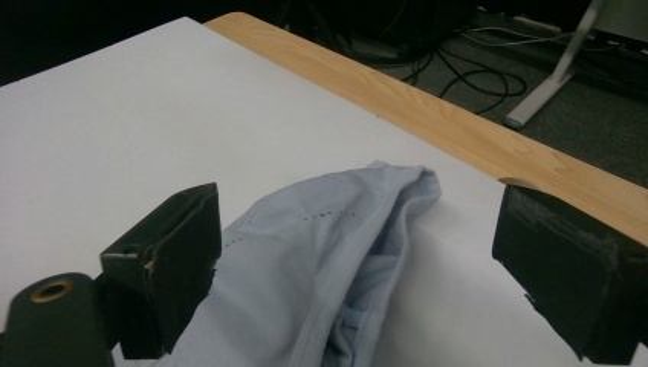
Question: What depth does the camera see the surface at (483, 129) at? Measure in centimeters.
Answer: around 36.7 centimeters

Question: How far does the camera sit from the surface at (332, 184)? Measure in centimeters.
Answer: around 21.8 centimeters

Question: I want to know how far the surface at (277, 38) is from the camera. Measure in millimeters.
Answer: around 525 millimeters

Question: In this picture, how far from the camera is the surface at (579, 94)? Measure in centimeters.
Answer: around 143.7 centimeters

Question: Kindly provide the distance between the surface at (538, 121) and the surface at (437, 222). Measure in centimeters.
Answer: around 134.7 centimeters

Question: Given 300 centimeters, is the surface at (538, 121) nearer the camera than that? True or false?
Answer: true

